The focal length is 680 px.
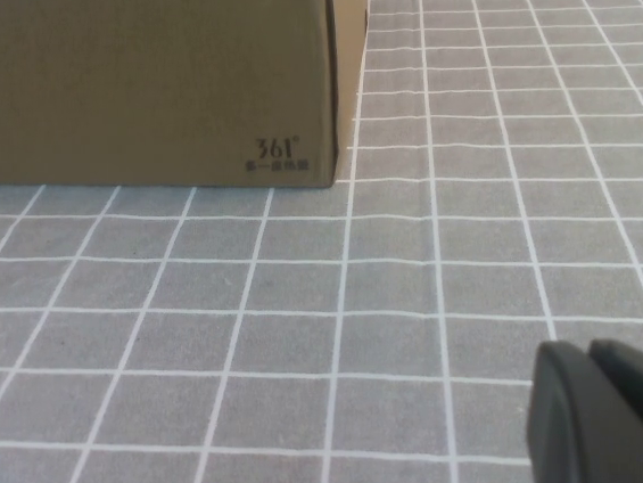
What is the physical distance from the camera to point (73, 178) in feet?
1.396

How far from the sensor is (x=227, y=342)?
31.5 centimetres

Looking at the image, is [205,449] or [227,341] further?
[227,341]

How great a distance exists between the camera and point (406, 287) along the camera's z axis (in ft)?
1.111

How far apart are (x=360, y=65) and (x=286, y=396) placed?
29.9 cm

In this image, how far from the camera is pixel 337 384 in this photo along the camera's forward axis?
29.2 centimetres

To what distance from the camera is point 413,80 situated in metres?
0.520

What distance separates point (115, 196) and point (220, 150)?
2.85 inches

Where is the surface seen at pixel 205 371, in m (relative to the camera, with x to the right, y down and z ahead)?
(-0.051, 0.058, 0.302)

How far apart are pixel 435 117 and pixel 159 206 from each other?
197 millimetres

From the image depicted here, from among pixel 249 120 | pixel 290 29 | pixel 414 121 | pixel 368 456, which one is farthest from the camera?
pixel 414 121

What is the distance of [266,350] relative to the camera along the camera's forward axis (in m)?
0.310

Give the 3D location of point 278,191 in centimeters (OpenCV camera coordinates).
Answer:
(-2.6, -3.0, 41.2)

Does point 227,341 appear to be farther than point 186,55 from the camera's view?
No

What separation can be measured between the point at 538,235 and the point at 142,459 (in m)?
0.228

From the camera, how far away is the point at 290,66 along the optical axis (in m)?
0.363

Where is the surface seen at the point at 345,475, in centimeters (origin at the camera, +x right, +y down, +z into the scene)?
(0.9, 8.8, 25.7)

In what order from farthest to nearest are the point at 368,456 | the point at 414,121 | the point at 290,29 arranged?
1. the point at 414,121
2. the point at 290,29
3. the point at 368,456

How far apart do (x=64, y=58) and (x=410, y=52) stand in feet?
0.938

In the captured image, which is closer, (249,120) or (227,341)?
(227,341)

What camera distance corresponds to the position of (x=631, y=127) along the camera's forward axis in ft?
1.468

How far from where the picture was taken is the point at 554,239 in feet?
1.190

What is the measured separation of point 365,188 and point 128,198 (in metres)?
0.144
